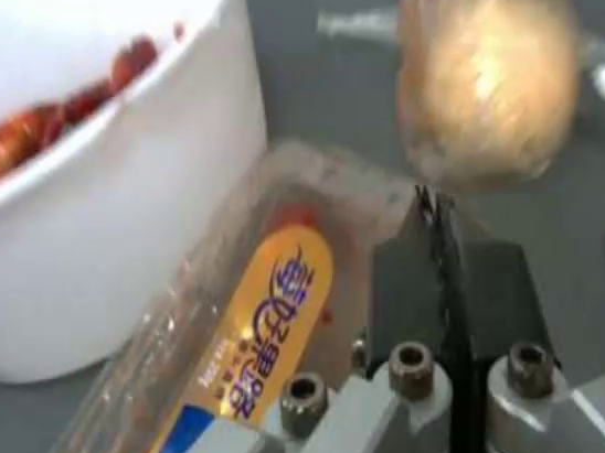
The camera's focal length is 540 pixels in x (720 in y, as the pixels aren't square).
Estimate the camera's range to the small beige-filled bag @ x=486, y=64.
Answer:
23.8 cm
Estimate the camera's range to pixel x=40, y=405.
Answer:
28.1 cm
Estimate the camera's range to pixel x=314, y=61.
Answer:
36.8 cm
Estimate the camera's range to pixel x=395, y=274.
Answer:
11.4 cm
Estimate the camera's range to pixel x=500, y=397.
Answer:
8.5 cm
